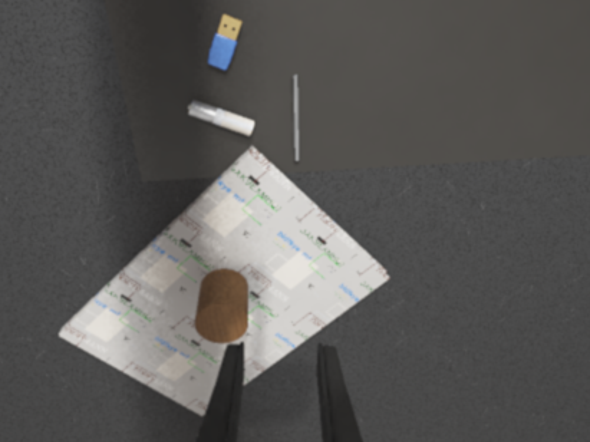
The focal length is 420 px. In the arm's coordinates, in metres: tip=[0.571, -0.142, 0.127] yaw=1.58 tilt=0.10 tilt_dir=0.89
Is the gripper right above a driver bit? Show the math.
Driver bit: pixel (296, 118)
Spot straight below the gripper: (262, 129)
Error right in the picture ≈ 0.024 m
Error up in the picture ≈ 0.009 m
Picture right, in the arm's axes = (cos(yaw), sin(yaw)) = (cos(1.58), sin(1.58)) = (-0.009, 1.000)
Picture up, in the arm's axes = (-sin(yaw), cos(yaw)) = (-1.000, -0.009)
Move = error right × picture right + error up × picture up = 0.024 × (-0.009, 1.000) + 0.009 × (-1.000, -0.009) = (-0.009, 0.024) m
Target = tip + move = (0.571, -0.142) + (-0.009, 0.024) = (0.562, -0.118) m
Length of the move = √((-0.009)² + 0.024²) = 0.026 m
Lined up (within 0.02 m)? 0.026 ≥ 0.02, so no
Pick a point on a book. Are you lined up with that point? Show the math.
Book: pixel (247, 240)
Spot straight below the gripper: (262, 129)
Error right in the picture ≈ -0.013 m
Error up in the picture ≈ -0.087 m
Picture right, in the arm's axes = (cos(yaw), sin(yaw)) = (cos(1.58), sin(1.58)) = (-0.009, 1.000)
Picture up, in the arm's axes = (-sin(yaw), cos(yaw)) = (-1.000, -0.009)
Move = error right × picture right + error up × picture up = -0.013 × (-0.009, 1.000) + (-0.087) × (-1.000, -0.009) = (0.087, -0.012) m
Target = tip + move = (0.571, -0.142) + (0.087, -0.012) = (0.658, -0.154) m
Length of the move = √(0.087² + (-0.012)²) = 0.088 m
Lined up (within 0.02 m)? 0.088 ≥ 0.02, so no
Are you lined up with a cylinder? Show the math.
Cylinder: pixel (223, 306)
Spot straight below the gripper: (262, 129)
Error right in the picture ≈ -0.031 m
Error up in the picture ≈ -0.116 m
Picture right, in the arm's axes = (cos(yaw), sin(yaw)) = (cos(1.58), sin(1.58)) = (-0.009, 1.000)
Picture up, in the arm's axes = (-sin(yaw), cos(yaw)) = (-1.000, -0.009)
Move = error right × picture right + error up × picture up = -0.031 × (-0.009, 1.000) + (-0.116) × (-1.000, -0.009) = (0.116, -0.030) m
Target = tip + move = (0.571, -0.142) + (0.116, -0.030) = (0.687, -0.172) m
Length of the move = √(0.116² + (-0.030)²) = 0.120 m
Lined up (within 0.02 m)? 0.120 ≥ 0.02, so no
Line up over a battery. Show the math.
Battery: pixel (220, 116)
Spot straight below the gripper: (262, 129)
Error right in the picture ≈ -0.028 m
Error up in the picture ≈ 0.012 m
Picture right, in the arm's axes = (cos(yaw), sin(yaw)) = (cos(1.58), sin(1.58)) = (-0.009, 1.000)
Picture up, in the arm's axes = (-sin(yaw), cos(yaw)) = (-1.000, -0.009)
Move = error right × picture right + error up × picture up = -0.028 × (-0.009, 1.000) + 0.012 × (-1.000, -0.009) = (-0.012, -0.028) m
Target = tip + move = (0.571, -0.142) + (-0.012, -0.028) = (0.559, -0.170) m
Length of the move = √((-0.012)² + (-0.028)²) = 0.030 m
Lined up before moving (within 0.02 m)? 0.030 ≥ 0.02, so no
